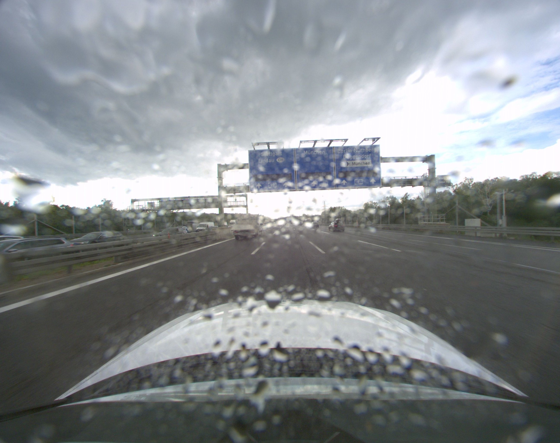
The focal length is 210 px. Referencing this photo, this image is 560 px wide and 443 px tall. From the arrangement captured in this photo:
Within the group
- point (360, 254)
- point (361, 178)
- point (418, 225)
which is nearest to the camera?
point (360, 254)

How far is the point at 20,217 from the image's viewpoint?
5743cm

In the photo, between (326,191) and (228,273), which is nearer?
(228,273)

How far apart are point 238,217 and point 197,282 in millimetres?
13912

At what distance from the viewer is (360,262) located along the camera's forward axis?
25.3 ft

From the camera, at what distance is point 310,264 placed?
7.71 metres

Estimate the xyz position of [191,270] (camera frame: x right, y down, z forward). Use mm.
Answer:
(-3159, 1684, 7204)

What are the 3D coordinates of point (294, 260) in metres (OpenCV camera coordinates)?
(0.40, 1.60, 8.37)

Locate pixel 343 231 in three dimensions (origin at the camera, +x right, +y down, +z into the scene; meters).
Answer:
(8.87, 1.69, 31.41)

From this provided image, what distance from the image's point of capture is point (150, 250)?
10007 mm

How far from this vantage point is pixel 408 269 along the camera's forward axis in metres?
6.44

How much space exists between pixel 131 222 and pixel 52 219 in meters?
36.0

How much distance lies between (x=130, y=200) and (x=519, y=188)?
112 metres

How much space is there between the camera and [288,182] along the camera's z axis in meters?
27.1

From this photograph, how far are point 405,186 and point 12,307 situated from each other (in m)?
32.6

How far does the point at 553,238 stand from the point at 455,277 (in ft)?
52.1

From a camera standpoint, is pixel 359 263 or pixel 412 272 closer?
pixel 412 272

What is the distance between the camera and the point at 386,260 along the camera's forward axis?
8.01 meters

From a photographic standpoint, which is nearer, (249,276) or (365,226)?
(249,276)

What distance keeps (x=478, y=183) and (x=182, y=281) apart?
82278 millimetres

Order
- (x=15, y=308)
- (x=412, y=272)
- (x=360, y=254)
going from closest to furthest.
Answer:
(x=15, y=308) < (x=412, y=272) < (x=360, y=254)

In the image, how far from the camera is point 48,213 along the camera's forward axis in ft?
205

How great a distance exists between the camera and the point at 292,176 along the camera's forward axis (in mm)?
27107
